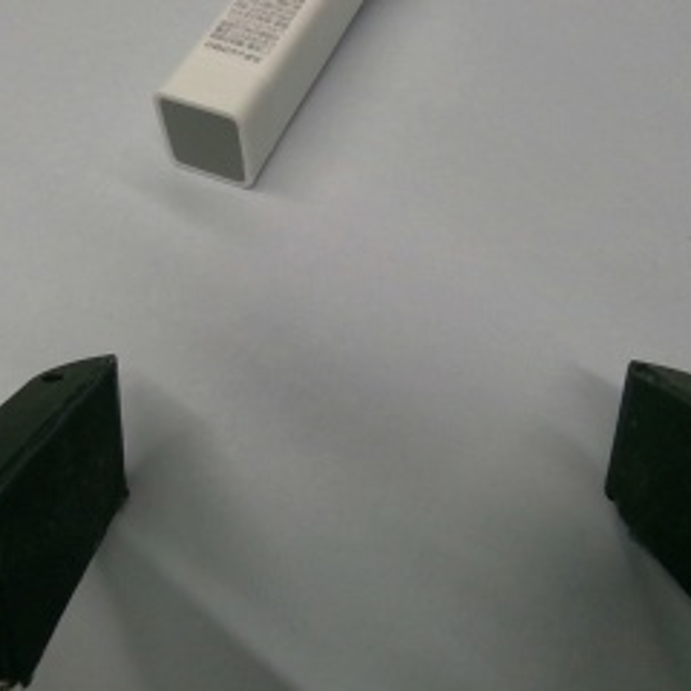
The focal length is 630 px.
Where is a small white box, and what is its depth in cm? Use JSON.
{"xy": [231, 96], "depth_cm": 11.6}
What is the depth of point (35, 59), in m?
0.152
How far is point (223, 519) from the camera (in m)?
0.098
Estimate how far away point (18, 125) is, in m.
0.141
